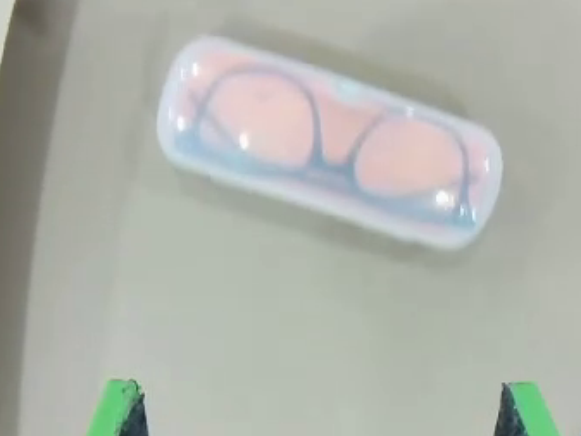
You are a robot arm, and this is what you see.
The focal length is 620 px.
The pink case is approximately 0.06 meters in width.
From where the picture was taken, the pink case is about 0.30 meters away.
End to end, the pink case spans about 0.17 meters.
